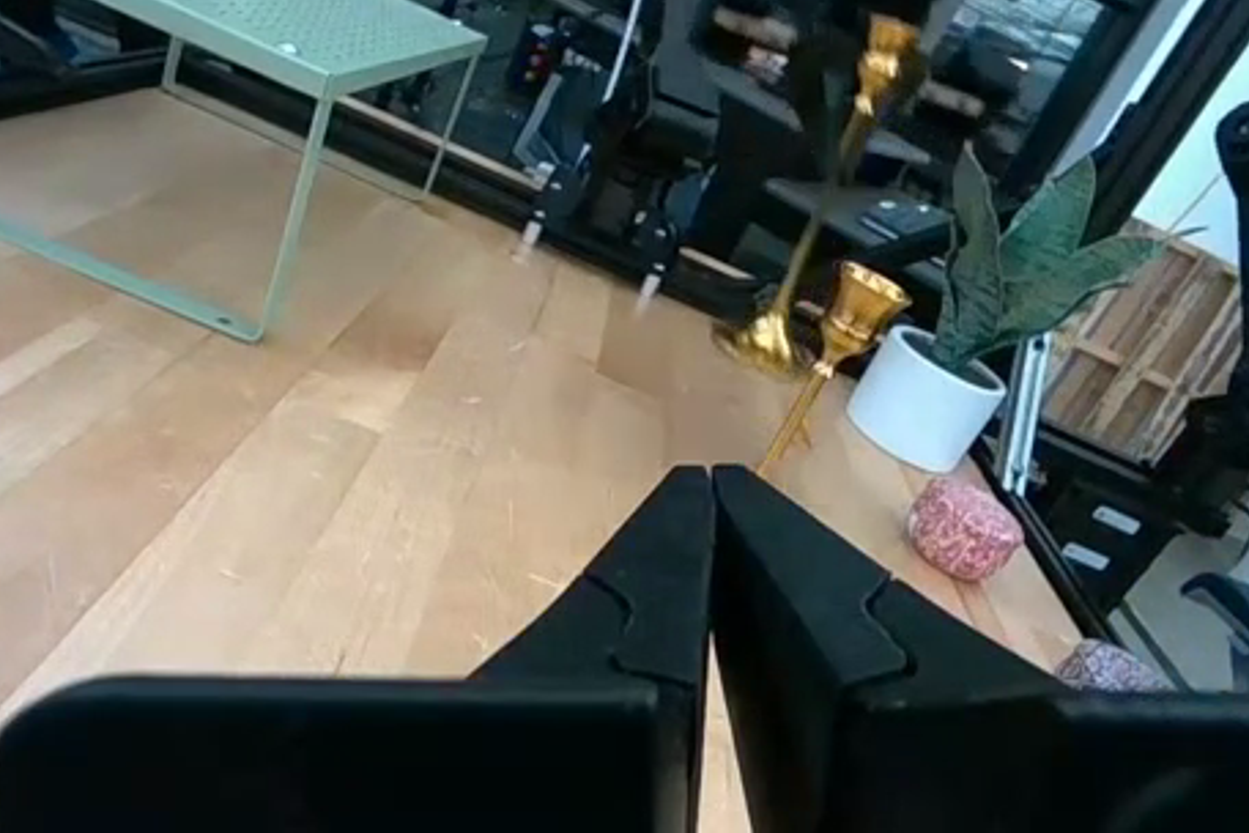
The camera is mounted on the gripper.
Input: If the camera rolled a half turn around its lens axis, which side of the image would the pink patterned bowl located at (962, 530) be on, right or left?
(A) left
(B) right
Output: A
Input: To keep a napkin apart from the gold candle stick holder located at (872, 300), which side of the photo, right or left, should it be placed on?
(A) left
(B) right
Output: A
